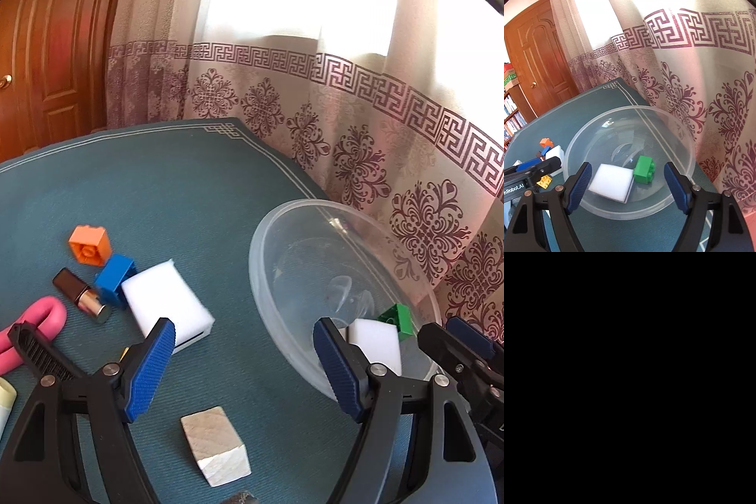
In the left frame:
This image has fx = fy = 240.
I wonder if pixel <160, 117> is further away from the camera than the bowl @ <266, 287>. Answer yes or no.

yes

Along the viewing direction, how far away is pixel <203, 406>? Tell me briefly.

Looks like 13.7 cm.

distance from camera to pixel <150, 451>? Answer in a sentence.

I'd estimate 10.4 cm.

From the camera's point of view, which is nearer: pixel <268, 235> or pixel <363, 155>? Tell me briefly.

pixel <268, 235>

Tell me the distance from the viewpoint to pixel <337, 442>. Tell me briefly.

13.1 cm.

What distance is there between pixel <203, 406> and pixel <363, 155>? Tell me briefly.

Roughly 31.1 cm.

